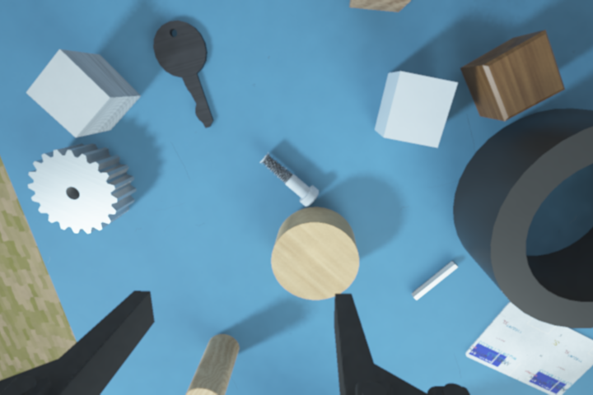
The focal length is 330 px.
Distance from the fingertips to the driver bit: 15 cm.
In the left-right direction, the key is displaced from the claw by 5 cm to the left.
Relative to the jaws, the side-to-side position of the block @ column 414, row 108 is 7 cm to the right.
In the left-right direction, the cylinder @ column 315, row 253 is displaced from the claw by 2 cm to the right.
The range from the camera to the bolt is 19 cm.
The end effector points straight at the block @ column 82, row 92 after shifting 9 cm to the left and 7 cm up.
The distance separating the gear from the fingertips is 14 cm.
